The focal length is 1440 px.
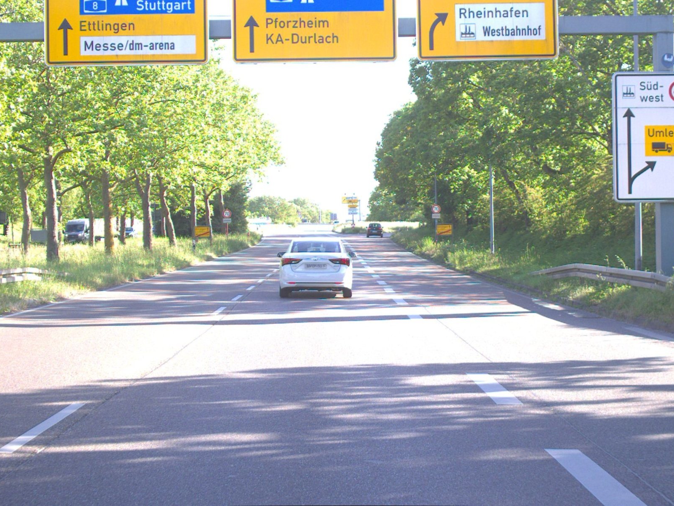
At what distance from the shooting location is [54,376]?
1573 cm

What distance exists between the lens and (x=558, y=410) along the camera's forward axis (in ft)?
43.4

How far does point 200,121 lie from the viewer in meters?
64.8

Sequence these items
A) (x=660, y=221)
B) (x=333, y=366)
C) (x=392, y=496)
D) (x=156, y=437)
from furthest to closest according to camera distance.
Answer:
(x=660, y=221), (x=333, y=366), (x=156, y=437), (x=392, y=496)

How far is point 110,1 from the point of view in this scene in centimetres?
3053

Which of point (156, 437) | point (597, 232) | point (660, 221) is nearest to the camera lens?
point (156, 437)

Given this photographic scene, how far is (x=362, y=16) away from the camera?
30.5 metres

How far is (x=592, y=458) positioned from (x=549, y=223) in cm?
5522

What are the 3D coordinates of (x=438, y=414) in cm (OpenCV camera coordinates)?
(90, 142, 1276)

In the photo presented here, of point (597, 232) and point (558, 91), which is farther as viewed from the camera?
point (597, 232)

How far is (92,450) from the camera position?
10.4m

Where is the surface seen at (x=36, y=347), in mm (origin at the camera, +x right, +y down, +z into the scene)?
(-4102, 1286, 19749)

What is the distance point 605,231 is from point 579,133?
492cm

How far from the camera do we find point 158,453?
33.6 feet

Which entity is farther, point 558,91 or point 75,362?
point 558,91

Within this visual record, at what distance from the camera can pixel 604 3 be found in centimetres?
3705

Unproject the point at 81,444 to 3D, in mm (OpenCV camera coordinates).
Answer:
(-1876, 1398, 10618)

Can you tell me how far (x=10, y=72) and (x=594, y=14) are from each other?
53.0ft

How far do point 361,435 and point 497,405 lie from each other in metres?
2.58

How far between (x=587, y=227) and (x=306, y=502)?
4894 centimetres

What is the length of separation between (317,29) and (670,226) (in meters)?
14.7

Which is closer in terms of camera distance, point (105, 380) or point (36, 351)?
point (105, 380)

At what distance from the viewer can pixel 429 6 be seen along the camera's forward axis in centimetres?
3063
